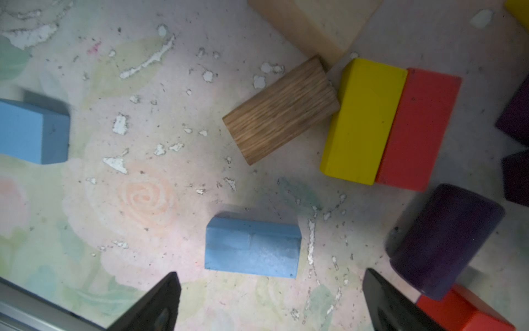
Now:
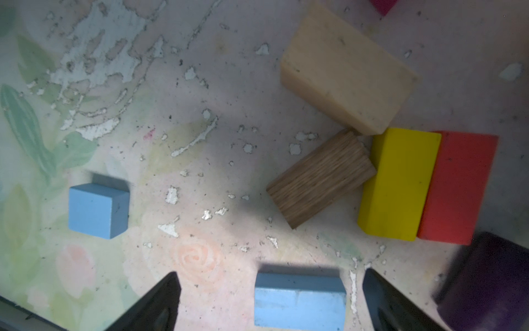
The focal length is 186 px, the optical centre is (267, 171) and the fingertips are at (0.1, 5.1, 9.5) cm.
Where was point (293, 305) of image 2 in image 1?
[246, 248]
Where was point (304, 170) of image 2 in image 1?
[264, 98]
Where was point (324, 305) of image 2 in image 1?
[278, 250]
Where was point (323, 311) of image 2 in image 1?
[277, 255]
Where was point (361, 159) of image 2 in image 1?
[325, 90]
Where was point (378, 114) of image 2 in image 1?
[341, 27]
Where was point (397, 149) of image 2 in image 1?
[363, 82]
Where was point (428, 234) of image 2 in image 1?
[386, 178]
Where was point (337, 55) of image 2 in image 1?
out of view
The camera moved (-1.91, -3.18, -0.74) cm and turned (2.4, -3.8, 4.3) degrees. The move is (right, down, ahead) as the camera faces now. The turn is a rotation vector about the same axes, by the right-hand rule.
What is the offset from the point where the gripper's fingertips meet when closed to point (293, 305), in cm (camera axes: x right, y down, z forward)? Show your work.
In image 1: (246, 248)
Lens distortion: small, but non-square pixels can throw off triangulation
Depth ≈ 12.3 cm
Right of the camera ≈ 1.7 cm
Down from the camera ≈ 8.2 cm
From the fingertips = (right, down, depth) − fingertips = (1.7, 8.2, 12.3) − (0.1, 5.1, 9.5) = (1.6, 3.1, 2.8) cm
Would closing now pinch that exact spot? no
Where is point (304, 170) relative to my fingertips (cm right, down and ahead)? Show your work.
In image 1: (264, 98)
Lens distortion: small
Without the rotation = (264, 98) rotated by (-2.4, 3.8, -4.3) degrees = (271, 107)
Parallax in y = 107 − 170 = -63 px
Pixels from centre = 107 − 171 = -64 px
Depth = (focal length × move down − pixels from centre × move ahead) ÷ parallax = (186 × (-3.18) − (-64) × (-0.74)) ÷ (-63) = (-591.48 − 47.36) ÷ (-63) = -638.84 ÷ (-63) = 10.1 cm
Right of the camera = (x − centre x) × depth ÷ focal length = (304 − 267) × 10.1 ÷ 186 = 2.0 cm
Down from the camera = (y − centre y) × depth ÷ focal length = (170 − 171) × 10.1 ÷ 186 = -0.1 cm
From the fingertips = (right, down, depth) − fingertips = (2.0, -0.1, 10.1) − (0.1, 5.1, 9.5) = (1.9, -5.2, 0.6) cm
Would closing now pinch that exact spot? no
